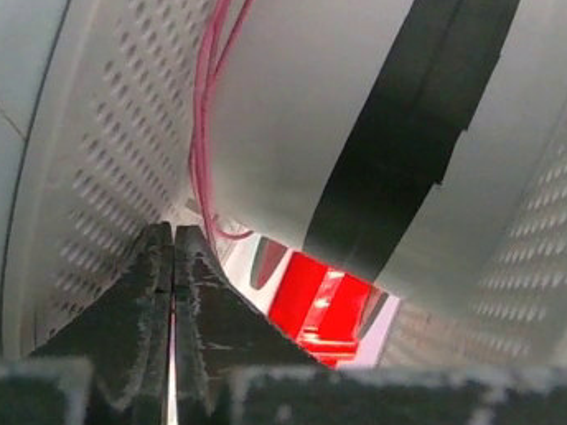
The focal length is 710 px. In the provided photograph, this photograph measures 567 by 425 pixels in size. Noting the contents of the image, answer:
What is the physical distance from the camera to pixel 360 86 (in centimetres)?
13.0

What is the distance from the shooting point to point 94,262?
0.395ft

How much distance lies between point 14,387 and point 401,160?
4.17 inches

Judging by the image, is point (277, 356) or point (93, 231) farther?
point (93, 231)

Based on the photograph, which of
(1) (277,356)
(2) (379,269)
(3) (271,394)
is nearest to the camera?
(3) (271,394)

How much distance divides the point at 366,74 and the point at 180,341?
6.4cm

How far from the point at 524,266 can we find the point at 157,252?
5.9 cm

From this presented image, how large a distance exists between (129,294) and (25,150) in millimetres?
27

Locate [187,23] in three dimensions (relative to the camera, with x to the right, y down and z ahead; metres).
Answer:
(-0.016, -0.030, 0.112)

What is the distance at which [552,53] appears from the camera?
0.422ft

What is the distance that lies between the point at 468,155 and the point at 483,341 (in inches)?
1.33

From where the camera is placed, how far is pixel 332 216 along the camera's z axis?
14.2cm

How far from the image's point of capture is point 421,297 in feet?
0.492

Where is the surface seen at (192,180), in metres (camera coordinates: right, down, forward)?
(-0.020, -0.007, 0.153)

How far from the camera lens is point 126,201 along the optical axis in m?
0.123

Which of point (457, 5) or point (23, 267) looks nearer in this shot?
point (23, 267)

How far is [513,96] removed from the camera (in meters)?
0.128

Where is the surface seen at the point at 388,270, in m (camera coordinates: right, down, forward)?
(0.020, 0.011, 0.148)

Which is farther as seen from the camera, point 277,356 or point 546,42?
point 546,42

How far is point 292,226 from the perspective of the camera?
150 millimetres

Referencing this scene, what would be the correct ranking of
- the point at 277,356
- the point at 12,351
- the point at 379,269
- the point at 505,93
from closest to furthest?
the point at 277,356 < the point at 12,351 < the point at 505,93 < the point at 379,269

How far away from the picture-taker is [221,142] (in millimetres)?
142
